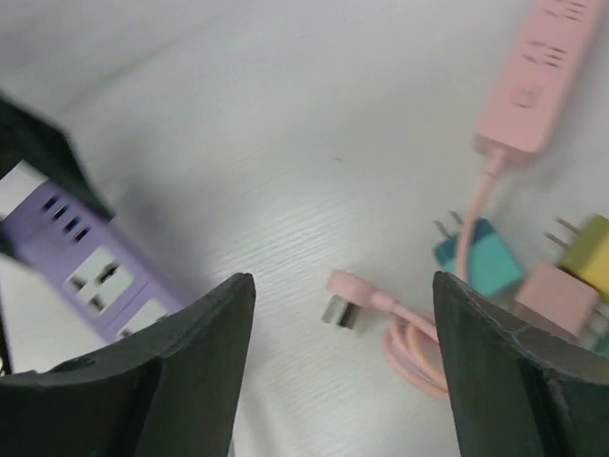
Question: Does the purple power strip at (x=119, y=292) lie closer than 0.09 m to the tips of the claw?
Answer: no

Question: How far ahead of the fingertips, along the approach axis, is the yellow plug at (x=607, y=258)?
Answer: about 0.08 m

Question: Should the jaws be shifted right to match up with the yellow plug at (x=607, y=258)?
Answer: yes

